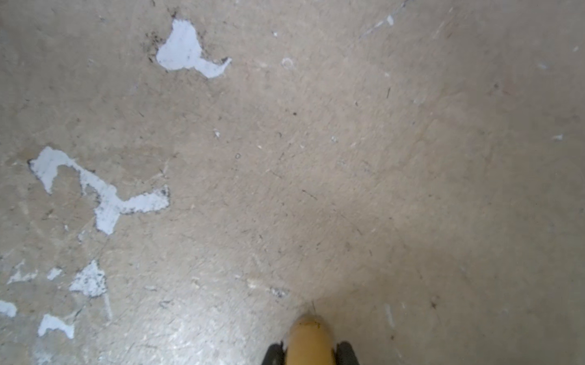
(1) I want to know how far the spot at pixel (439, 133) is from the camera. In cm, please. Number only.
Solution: 10.7
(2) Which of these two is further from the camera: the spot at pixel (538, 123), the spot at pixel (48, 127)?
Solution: spot at pixel (48, 127)
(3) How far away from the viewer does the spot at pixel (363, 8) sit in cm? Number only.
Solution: 11.6
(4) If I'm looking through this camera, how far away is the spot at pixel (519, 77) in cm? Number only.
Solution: 10.7
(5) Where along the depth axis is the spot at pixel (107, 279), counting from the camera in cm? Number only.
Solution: 11.5
